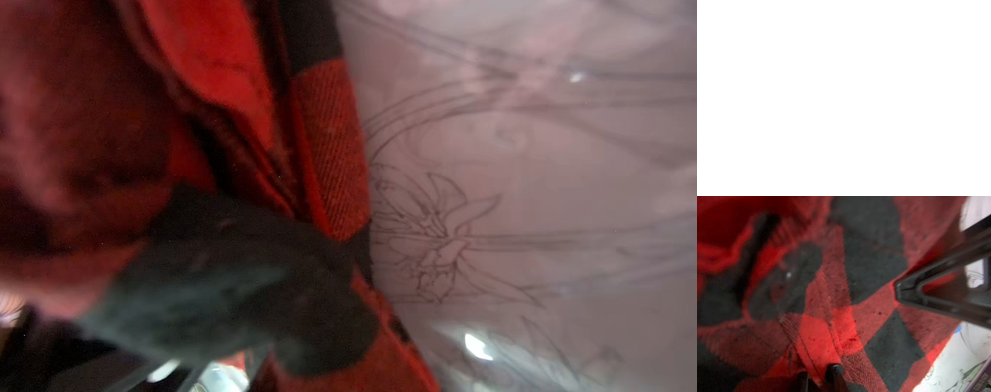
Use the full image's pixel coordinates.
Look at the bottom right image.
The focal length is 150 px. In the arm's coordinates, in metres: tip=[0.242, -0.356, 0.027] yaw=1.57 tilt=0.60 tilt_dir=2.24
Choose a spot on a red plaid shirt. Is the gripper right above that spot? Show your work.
Red plaid shirt: pixel (823, 331)
Where the gripper would land: (819, 375)
Gap right in the picture ≈ 0.003 m
Gap up in the picture ≈ 0.028 m
Picture right, in the arm's axes = (cos(yaw), sin(yaw)) = (cos(1.57), sin(1.57)) = (0.001, 1.000)
Picture up, in the arm's axes = (-sin(yaw), cos(yaw)) = (-1.000, 0.001)
Move = gap right * picture right + gap up * picture up = 0.003 * (0.001, 1.000) + 0.028 * (-1.000, 0.001) = (-0.028, 0.003) m
Target = tip + move = (0.242, -0.356) + (-0.028, 0.003) = (0.214, -0.353) m
Distance to move = sqrt((-0.028)^2 + 0.003^2) = 0.028 m
Lined up (within 0.02 m)? 0.028 >= 0.02, so no
